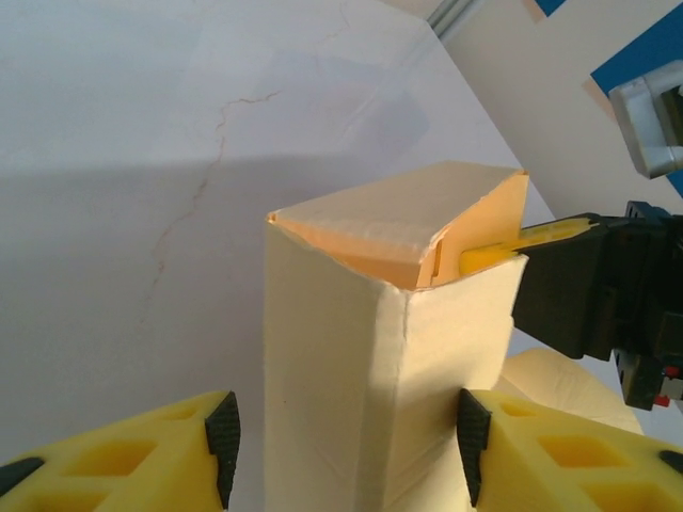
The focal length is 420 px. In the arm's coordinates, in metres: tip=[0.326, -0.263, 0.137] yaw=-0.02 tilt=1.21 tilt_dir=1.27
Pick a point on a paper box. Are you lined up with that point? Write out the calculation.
Paper box: at (378, 331)
Spot straight below the gripper: (349, 411)
Gap right in the picture ≈ -0.013 m (measured in the arm's xy plane; from this camera angle, the point appears right of the landing spot)
Gap up in the picture ≈ 0.005 m
Picture right, in the arm's axes = (cos(yaw), sin(yaw)) = (cos(-0.02), sin(-0.02)) = (1.000, -0.020)
Picture up, in the arm's axes = (-sin(yaw), cos(yaw)) = (0.020, 1.000)
Move = gap right × picture right + gap up × picture up = -0.013 × (1.000, -0.020) + 0.005 × (0.020, 1.000) = (-0.013, 0.005) m
Goal = tip + move = (0.326, -0.263) + (-0.013, 0.005) = (0.313, -0.258) m
Length of the move = √((-0.013)² + 0.005²) = 0.014 m
Lined up (within 0.02 m)? 0.014 < 0.02, so yes
